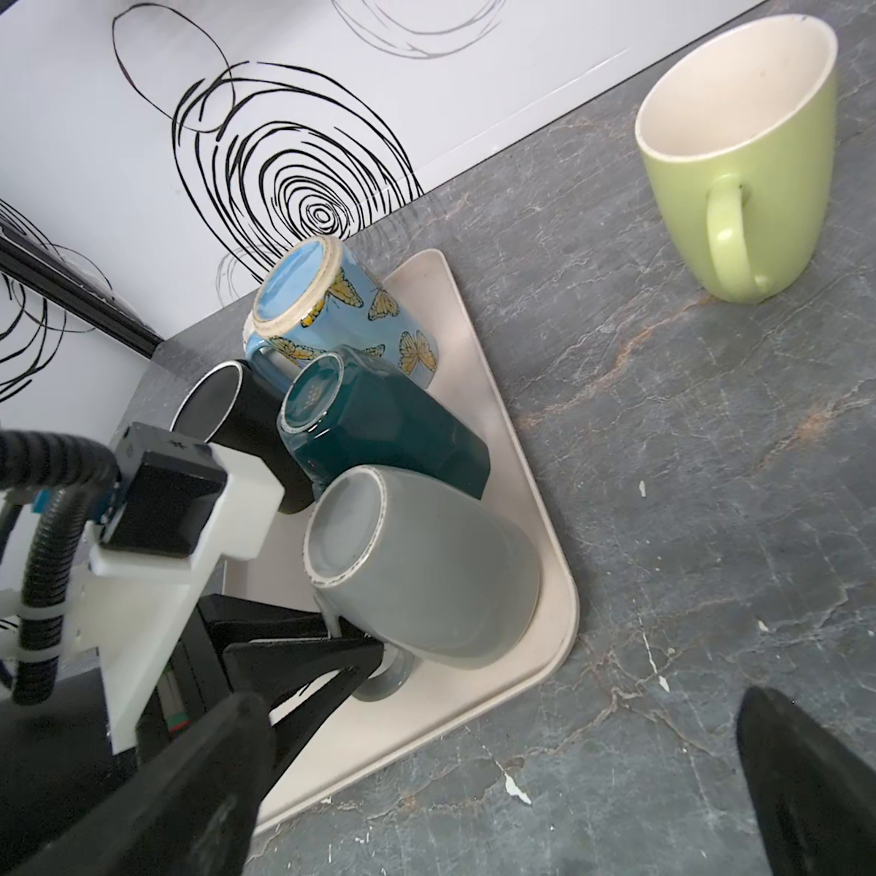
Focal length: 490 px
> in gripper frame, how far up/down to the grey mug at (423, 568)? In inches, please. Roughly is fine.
2 inches down
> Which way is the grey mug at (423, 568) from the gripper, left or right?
Left
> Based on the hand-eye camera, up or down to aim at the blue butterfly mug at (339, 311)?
Up
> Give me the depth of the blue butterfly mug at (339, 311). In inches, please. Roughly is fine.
13 inches
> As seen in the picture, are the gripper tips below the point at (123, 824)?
Nope
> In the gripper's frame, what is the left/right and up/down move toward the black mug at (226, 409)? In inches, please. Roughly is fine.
7 inches left and 2 inches down
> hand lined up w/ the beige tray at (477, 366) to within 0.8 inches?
Nope
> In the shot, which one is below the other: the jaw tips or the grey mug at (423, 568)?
The jaw tips
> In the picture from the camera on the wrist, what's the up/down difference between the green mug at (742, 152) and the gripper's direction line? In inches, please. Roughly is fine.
4 inches up
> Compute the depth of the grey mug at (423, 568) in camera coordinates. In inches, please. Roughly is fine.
8 inches
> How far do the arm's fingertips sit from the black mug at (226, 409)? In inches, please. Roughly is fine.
12 inches
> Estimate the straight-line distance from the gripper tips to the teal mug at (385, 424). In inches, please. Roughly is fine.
7 inches
